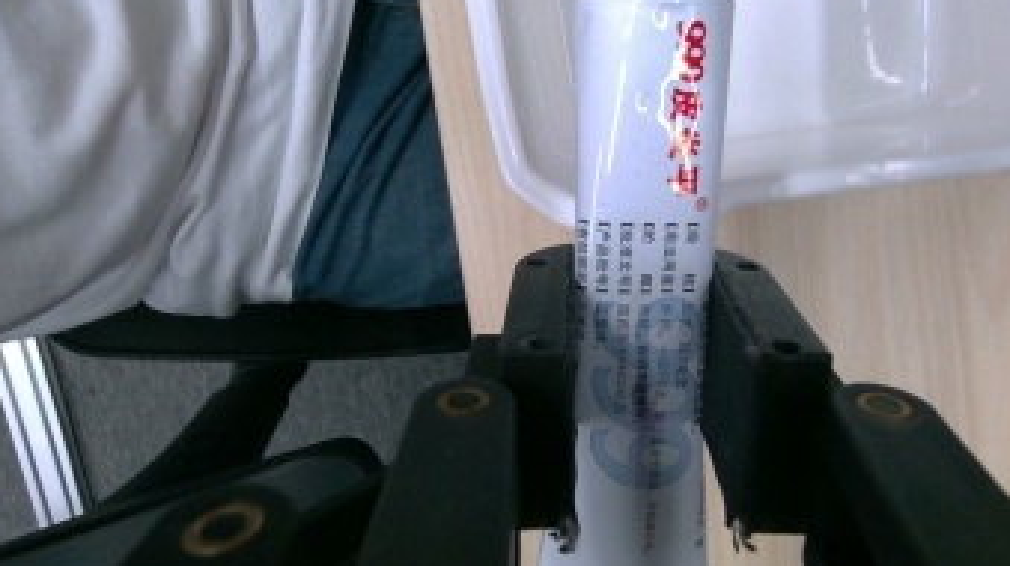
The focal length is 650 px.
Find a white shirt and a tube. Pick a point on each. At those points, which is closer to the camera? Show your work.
White shirt: at (147, 10), depth ≈ 26.7 cm
Tube: at (653, 19), depth ≈ 8.5 cm
Depths: 8.5 < 26.7
Answer: tube
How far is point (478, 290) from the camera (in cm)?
30.1
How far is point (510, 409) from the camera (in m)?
0.072
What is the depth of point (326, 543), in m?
0.064
